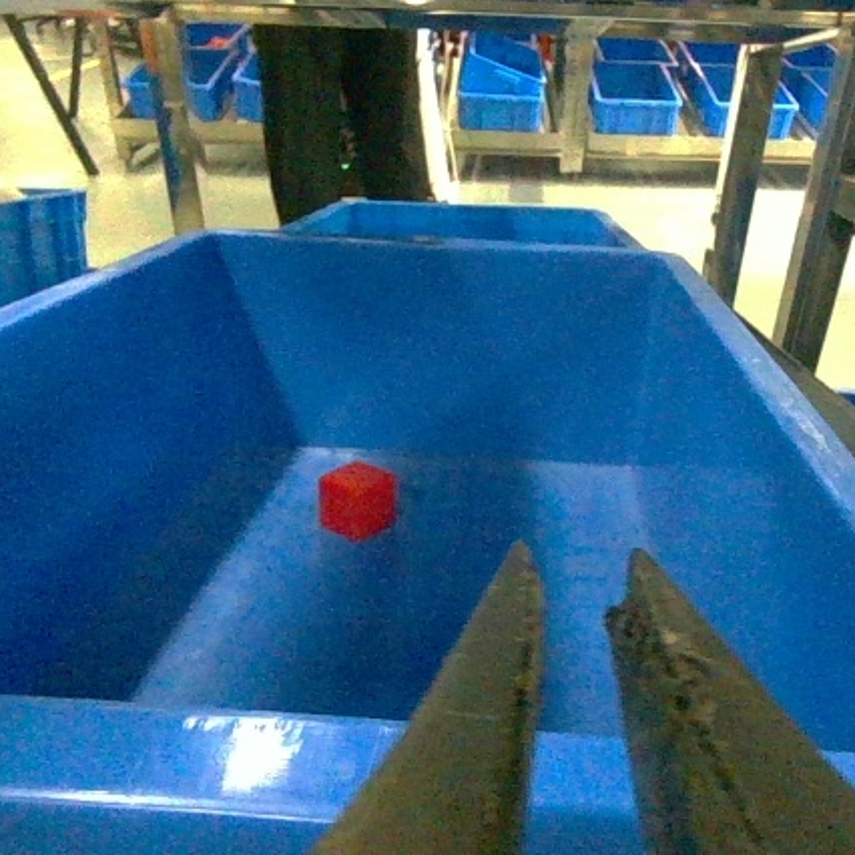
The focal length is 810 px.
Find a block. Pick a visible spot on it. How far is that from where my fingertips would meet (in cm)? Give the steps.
Where the fingertips would meet: pixel (582, 570), depth: about 10.1 cm
Block: pixel (356, 502), depth: about 50.5 cm
Ahead = object depth - fingertip depth = 50.5 - 10.1 = 40.4 cm
Right of the fingertips: about -10.6 cm
Down from the fingertips: about 4.9 cm
Total distance = sqrt(ahead^2 + right^2 + down^2) = sqrt(40.4^2 + (-10.6)^2 + 4.9^2) = 42.1 cm
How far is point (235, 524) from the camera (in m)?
0.523
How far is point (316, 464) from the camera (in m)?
0.607
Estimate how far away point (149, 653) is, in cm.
40.9
